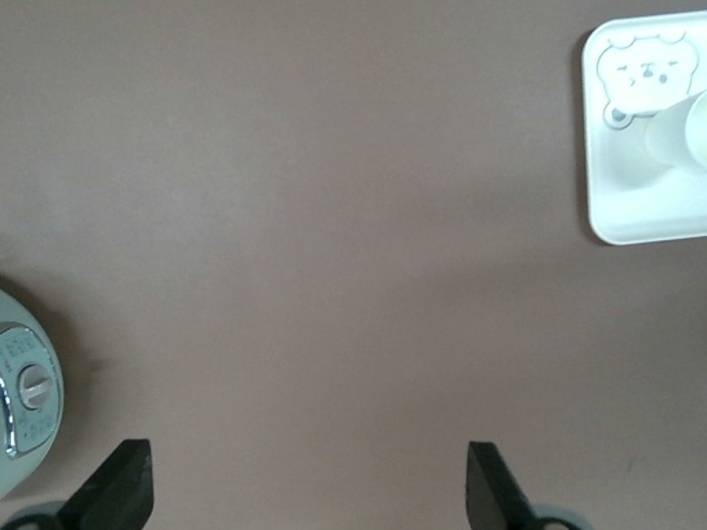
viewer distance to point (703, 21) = 0.537 m.
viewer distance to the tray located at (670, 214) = 0.561 m.
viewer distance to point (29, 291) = 0.555 m.
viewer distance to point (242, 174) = 0.546 m.
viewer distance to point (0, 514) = 0.585 m.
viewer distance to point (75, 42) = 0.526 m.
